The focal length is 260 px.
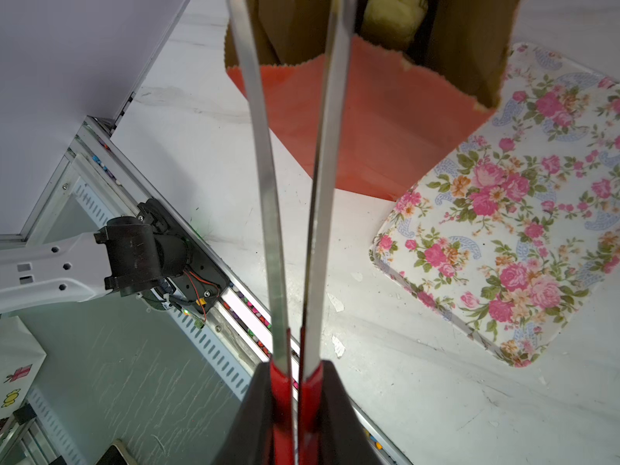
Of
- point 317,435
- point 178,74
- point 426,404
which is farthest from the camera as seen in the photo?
point 178,74

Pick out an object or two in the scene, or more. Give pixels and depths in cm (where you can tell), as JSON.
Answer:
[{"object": "floral tray", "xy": [530, 201], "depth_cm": 32.2}, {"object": "pale bun", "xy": [388, 16]}]

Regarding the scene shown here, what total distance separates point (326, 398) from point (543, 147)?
384mm

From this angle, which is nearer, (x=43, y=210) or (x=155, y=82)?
(x=155, y=82)

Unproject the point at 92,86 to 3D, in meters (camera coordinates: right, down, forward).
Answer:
(-0.398, -0.249, 0.445)

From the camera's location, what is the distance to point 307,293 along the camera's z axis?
0.286 ft

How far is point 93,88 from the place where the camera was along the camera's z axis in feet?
1.47

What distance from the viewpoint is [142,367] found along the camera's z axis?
1.447ft

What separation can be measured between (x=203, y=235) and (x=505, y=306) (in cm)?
42.4

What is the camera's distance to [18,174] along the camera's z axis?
437mm

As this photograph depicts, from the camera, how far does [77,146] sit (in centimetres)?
47.3

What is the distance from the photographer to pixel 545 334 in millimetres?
314

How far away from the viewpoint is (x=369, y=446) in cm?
6.3

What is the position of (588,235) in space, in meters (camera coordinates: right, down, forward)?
(0.309, 0.003, 0.313)

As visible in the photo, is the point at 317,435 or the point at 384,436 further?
the point at 384,436

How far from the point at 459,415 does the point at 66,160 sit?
76.2 cm

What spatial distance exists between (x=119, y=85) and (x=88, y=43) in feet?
0.26

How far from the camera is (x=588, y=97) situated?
0.31 meters
